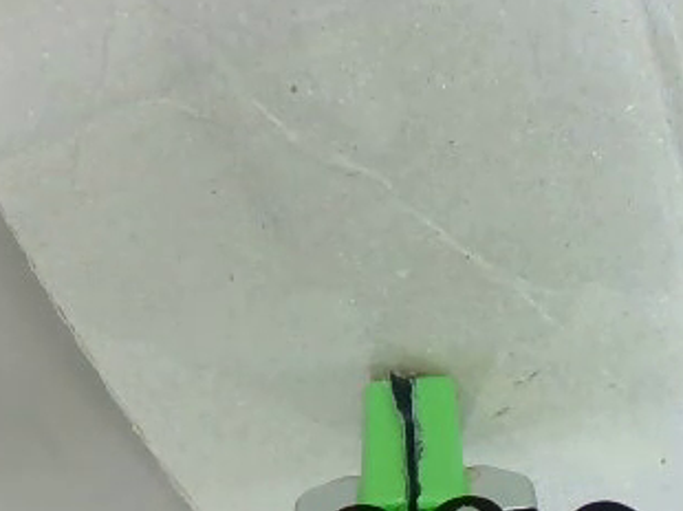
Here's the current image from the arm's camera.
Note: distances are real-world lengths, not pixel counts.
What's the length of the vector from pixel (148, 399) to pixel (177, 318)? About 2.1 centimetres
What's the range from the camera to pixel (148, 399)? About 15.7 centimetres
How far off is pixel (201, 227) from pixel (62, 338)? About 11.9 centimetres
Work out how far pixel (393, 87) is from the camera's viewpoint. About 12.6 centimetres
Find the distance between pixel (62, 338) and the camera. About 23.6 centimetres
